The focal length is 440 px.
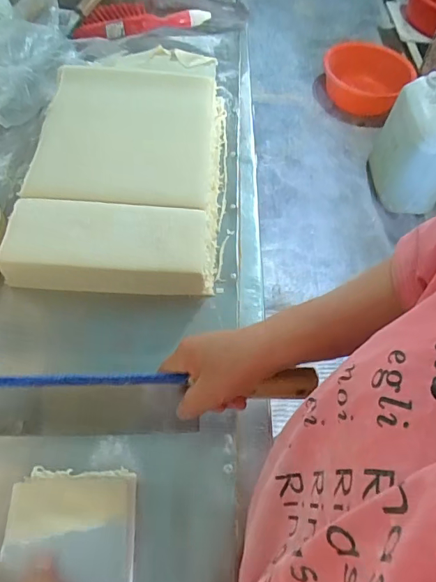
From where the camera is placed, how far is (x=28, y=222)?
1.807 ft

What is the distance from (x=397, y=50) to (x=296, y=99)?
0.534 meters

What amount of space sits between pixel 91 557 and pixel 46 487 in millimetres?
72

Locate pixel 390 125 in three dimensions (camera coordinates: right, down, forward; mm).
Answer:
(654, -631, 1661)

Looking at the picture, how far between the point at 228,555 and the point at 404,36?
7.686ft

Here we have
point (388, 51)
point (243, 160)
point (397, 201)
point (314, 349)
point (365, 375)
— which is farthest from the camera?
point (388, 51)

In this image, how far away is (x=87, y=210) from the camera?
56.4cm

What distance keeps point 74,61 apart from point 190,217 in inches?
15.94

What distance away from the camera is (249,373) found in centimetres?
38.1

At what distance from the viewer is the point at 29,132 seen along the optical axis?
72.4 cm

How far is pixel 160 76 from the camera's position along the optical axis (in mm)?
698

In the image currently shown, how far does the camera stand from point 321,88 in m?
1.887

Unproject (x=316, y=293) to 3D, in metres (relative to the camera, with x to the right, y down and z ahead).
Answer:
(0.339, 0.006, 1.541)

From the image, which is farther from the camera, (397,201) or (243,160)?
(397,201)

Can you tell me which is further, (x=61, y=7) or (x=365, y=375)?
(x=61, y=7)

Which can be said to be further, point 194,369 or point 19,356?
point 19,356

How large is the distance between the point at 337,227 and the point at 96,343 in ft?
4.193

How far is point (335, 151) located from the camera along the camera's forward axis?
1818 millimetres

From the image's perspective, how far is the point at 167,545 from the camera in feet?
1.476

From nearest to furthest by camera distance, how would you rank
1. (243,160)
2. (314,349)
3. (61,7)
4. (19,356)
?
(314,349)
(19,356)
(243,160)
(61,7)

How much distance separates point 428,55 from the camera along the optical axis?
189.6cm

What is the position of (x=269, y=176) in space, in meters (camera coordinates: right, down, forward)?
(0.195, -0.434, 1.655)

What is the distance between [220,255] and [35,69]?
452 mm
